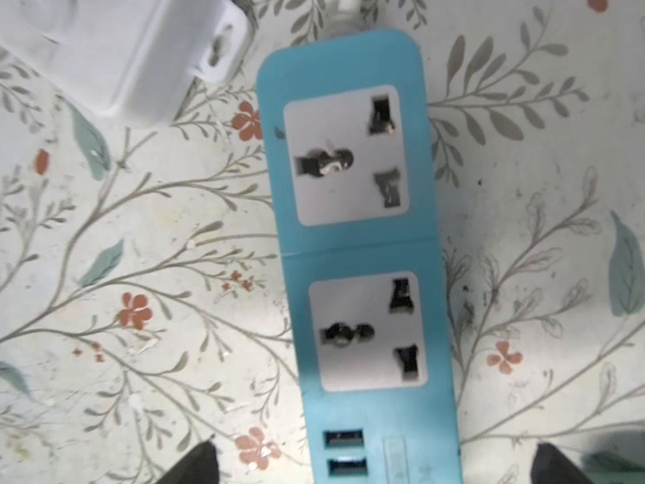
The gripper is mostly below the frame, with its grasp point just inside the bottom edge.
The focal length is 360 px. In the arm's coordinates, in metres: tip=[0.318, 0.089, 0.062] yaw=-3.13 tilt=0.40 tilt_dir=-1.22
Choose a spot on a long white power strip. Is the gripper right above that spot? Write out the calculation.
Long white power strip: at (119, 16)
Spot straight below the gripper: (380, 418)
Offset right in the image ≈ -0.078 m
Offset up in the image ≈ 0.116 m
Image right, in the arm's axes = (cos(yaw), sin(yaw)) = (cos(-3.13), sin(-3.13)) = (-1.000, -0.012)
Image up, in the arm's axes = (-sin(yaw), cos(yaw)) = (0.012, -1.000)
Move = offset right · image right + offset up · image up = -0.078 · (-1.000, -0.012) + 0.116 · (0.012, -1.000) = (0.079, -0.115) m
Goal = tip + move = (0.318, 0.089) + (0.079, -0.115) = (0.397, -0.026) m
Distance to move = √(0.079² + (-0.115)²) = 0.140 m
Lined up (within 0.02 m)? 0.140 ≥ 0.02, so no
